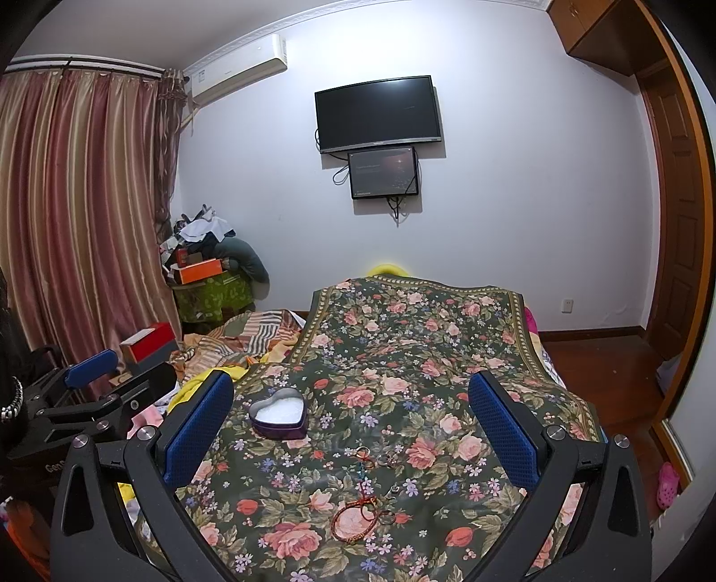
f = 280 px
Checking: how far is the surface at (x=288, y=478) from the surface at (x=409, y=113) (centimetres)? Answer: around 166.4 centimetres
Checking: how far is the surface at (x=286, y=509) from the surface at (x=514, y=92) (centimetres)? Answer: around 201.9 centimetres
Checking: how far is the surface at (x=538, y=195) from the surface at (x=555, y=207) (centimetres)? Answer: around 14.1 centimetres
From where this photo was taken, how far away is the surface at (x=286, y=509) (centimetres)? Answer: around 26.0 centimetres
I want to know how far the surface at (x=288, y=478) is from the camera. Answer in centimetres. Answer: around 31.1 centimetres
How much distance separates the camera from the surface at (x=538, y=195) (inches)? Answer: around 50.4 inches
